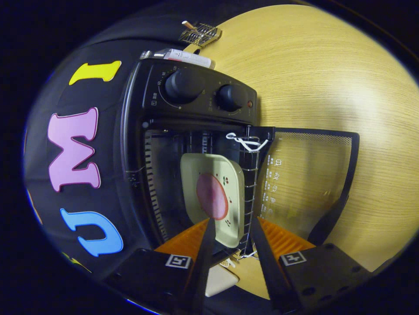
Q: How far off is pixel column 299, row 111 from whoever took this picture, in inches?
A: 5.9 in
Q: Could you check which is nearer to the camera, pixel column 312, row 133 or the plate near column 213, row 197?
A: Pixel column 312, row 133
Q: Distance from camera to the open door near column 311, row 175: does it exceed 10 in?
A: No
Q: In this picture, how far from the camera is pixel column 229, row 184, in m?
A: 0.164 m
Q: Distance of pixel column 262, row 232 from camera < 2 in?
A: No
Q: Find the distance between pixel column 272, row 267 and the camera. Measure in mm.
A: 54 mm
